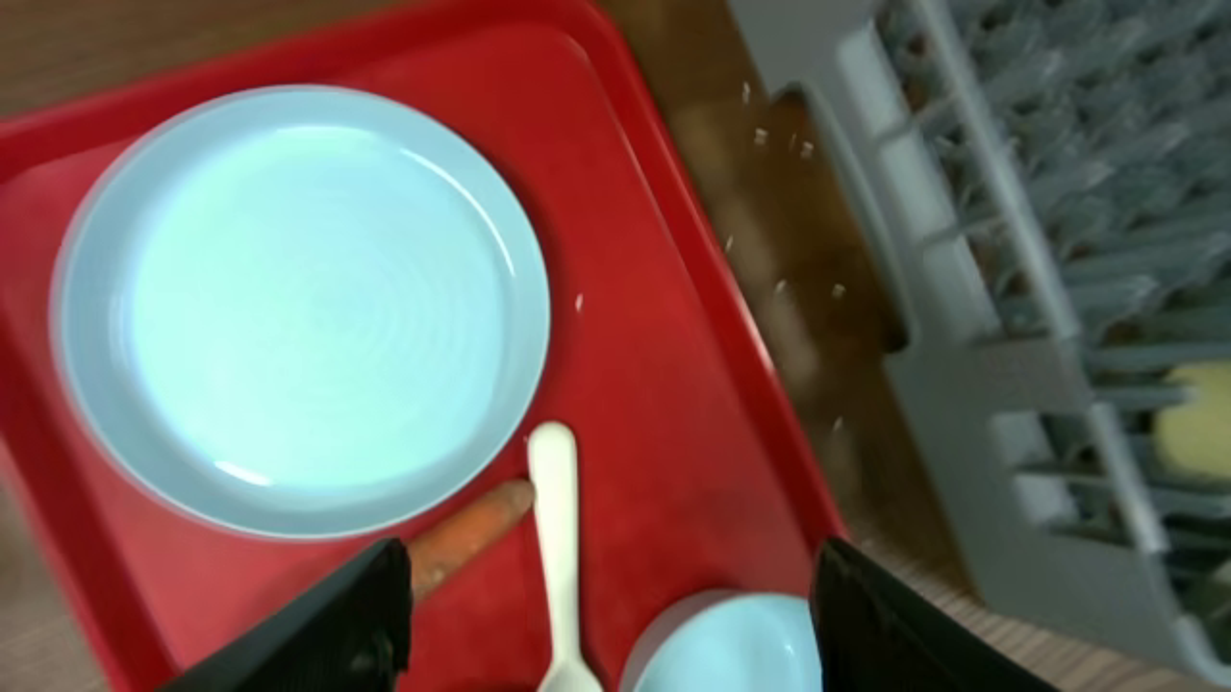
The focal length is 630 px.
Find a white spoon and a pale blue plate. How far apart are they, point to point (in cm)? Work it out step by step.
White spoon: pixel (556, 560), depth ≈ 27.9 cm
Pale blue plate: pixel (297, 306), depth ≈ 26.5 cm
Difference across the image ≈ 15.7 cm
Depth difference = 27.9 - 26.5 = 1.4 cm
Distance = √(difference across the image² + depth difference²) = √(15.7² + 1.4²) = 15.8 cm
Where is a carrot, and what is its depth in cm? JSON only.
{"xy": [472, 535], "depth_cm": 26.2}
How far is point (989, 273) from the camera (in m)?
0.276
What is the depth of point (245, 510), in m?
0.247
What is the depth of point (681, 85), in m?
0.322
